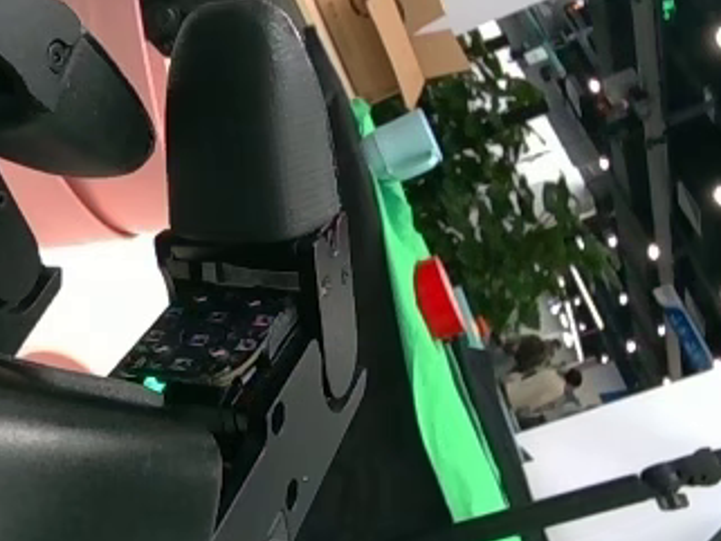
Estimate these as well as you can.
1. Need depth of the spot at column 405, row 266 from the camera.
It's roughly 1109 millimetres from the lens.
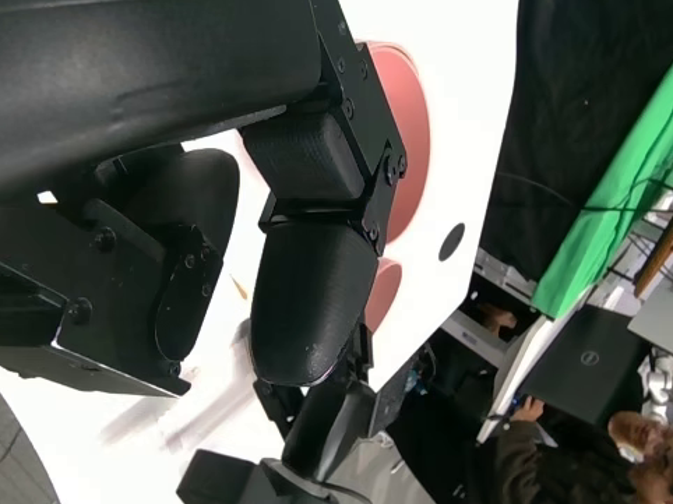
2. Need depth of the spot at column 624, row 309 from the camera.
It's roughly 1566 millimetres from the lens.
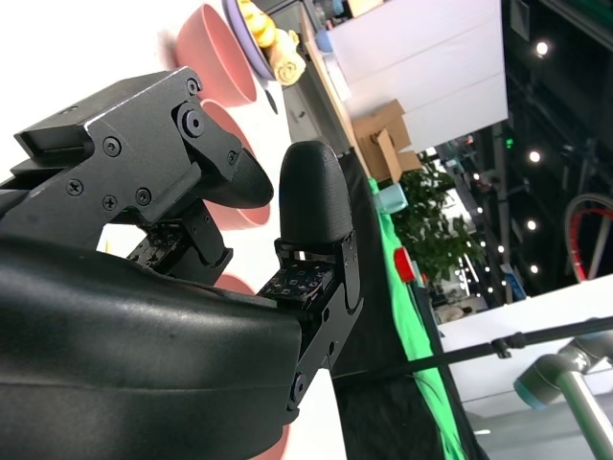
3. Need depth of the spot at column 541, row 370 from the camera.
It's roughly 1263 millimetres from the lens.
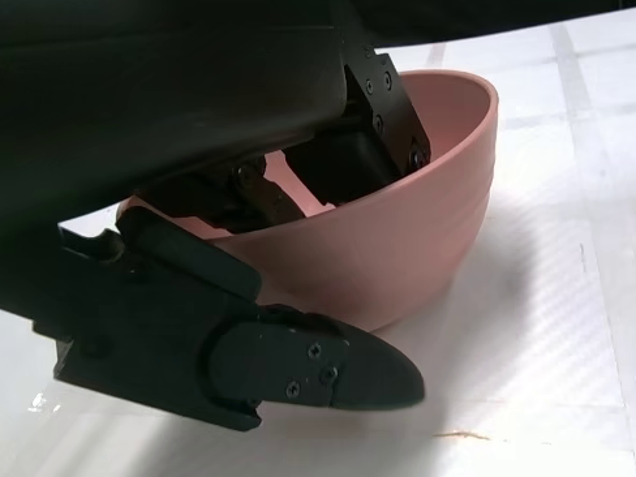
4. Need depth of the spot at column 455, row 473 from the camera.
It's roughly 123 millimetres from the lens.
